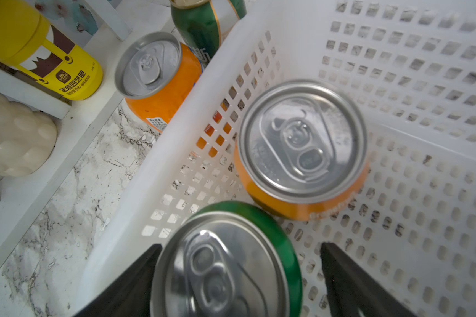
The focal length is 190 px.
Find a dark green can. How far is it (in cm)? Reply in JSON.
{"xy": [208, 9], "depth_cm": 14.3}
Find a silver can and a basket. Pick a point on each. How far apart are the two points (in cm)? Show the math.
Silver can: at (301, 153), depth ~ 7.8 cm
Basket: at (406, 46), depth ~ 13.0 cm
Difference in the image plane ~ 11.6 cm
Depth difference = 13.0 - 7.8 = 5.2 cm
Total distance = sqrt(difference in the image plane**2 + depth difference**2) = sqrt(11.6**2 + 5.2**2) = 12.7 cm
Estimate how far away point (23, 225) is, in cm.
25.3
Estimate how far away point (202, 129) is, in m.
0.10
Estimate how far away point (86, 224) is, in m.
0.24
